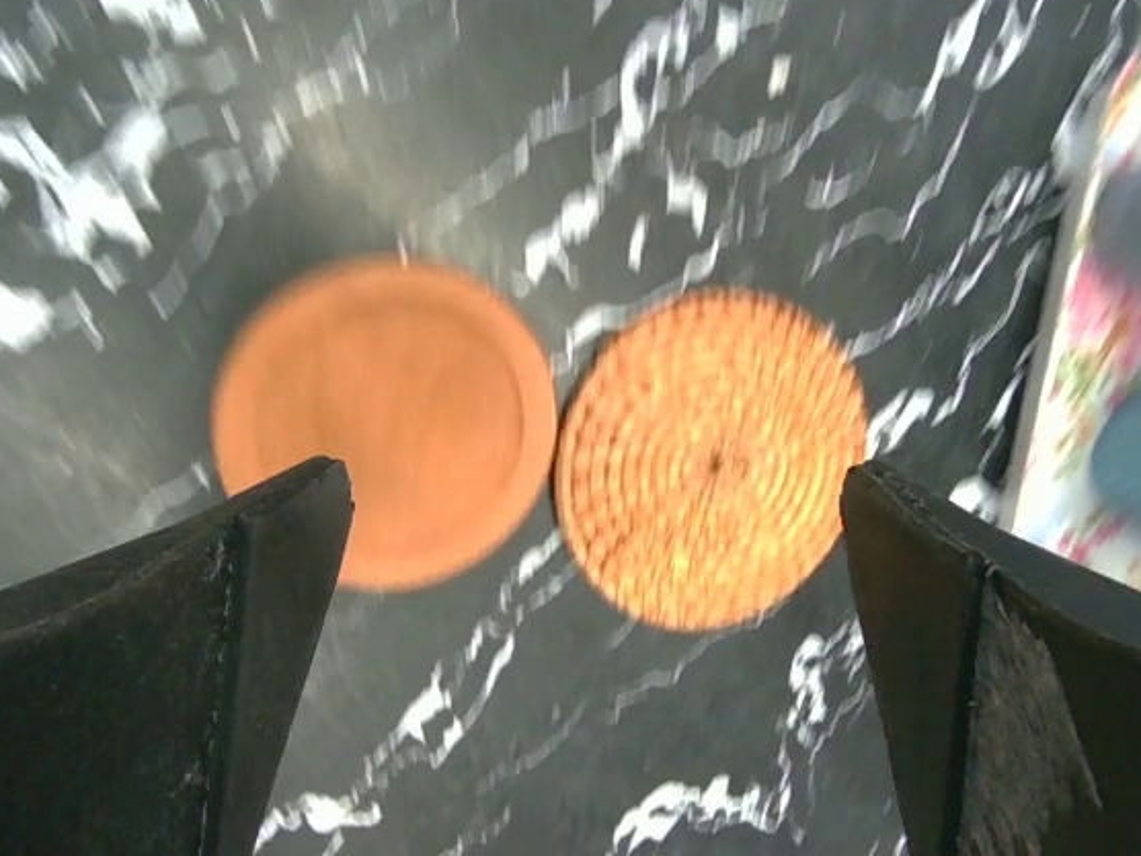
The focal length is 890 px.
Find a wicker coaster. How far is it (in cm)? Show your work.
Position in the image: (715, 415)
Edges: (653, 624), (760, 294)
Size in pixels = √((760 - 653)² + (624 - 294)²) = 347 px
Physical size ≈ 10.9 cm
Distance from the camera = focal length · physical size / size in pixels = 890 · 10.9 / 347 = 28.0 cm
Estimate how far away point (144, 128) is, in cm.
21.3
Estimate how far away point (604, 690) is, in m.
0.283
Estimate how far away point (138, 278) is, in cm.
21.7
